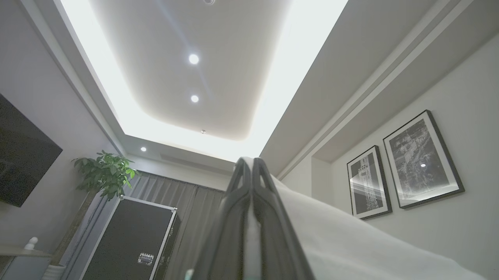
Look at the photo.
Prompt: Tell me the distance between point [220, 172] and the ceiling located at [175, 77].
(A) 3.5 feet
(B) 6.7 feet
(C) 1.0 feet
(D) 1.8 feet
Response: B

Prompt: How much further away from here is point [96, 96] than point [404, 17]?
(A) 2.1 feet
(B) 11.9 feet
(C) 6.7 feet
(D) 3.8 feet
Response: D

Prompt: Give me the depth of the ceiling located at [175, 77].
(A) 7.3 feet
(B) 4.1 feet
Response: A

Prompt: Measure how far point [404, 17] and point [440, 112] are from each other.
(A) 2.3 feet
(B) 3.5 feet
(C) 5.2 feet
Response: A

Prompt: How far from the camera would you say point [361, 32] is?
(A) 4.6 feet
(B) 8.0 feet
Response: A

